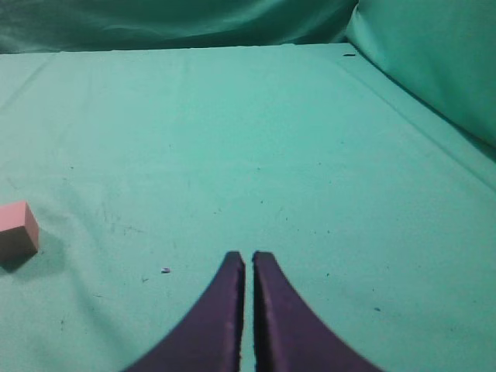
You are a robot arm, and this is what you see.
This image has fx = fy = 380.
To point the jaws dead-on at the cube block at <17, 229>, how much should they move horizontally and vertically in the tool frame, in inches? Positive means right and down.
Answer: (-6.6, 3.3)
